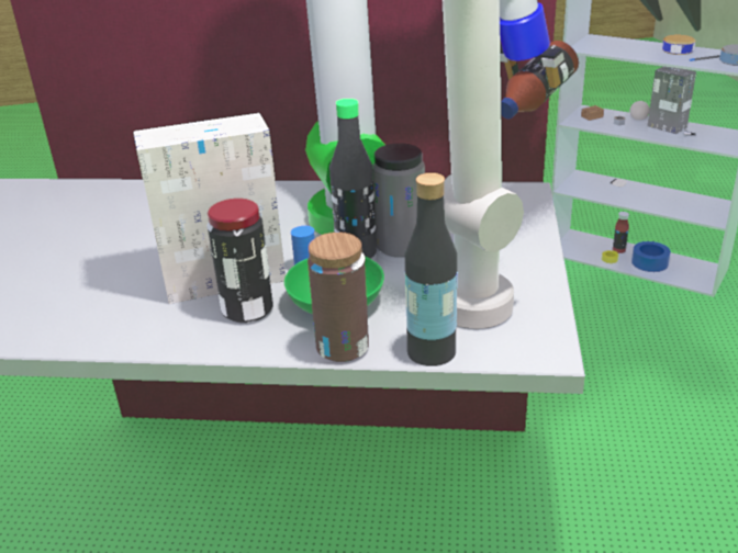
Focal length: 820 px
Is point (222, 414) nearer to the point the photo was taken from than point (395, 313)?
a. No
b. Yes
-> a
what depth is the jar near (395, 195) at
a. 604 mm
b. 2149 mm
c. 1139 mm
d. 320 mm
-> c
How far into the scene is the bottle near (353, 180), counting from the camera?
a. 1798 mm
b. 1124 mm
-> b
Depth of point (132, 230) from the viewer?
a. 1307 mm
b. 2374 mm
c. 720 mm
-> a
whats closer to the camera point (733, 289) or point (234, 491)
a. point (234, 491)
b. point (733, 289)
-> a
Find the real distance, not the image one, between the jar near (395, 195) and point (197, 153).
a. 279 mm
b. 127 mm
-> a
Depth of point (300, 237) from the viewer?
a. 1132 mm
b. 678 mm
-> a
